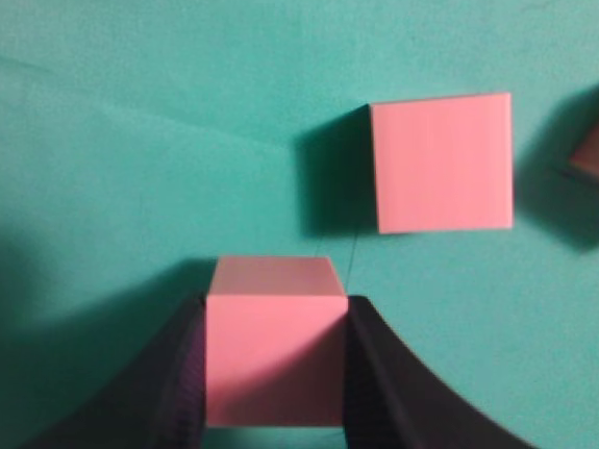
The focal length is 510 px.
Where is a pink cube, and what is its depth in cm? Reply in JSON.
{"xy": [276, 307], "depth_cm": 10.1}
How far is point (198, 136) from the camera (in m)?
0.158
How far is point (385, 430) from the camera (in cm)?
8.1
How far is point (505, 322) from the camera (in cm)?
15.2
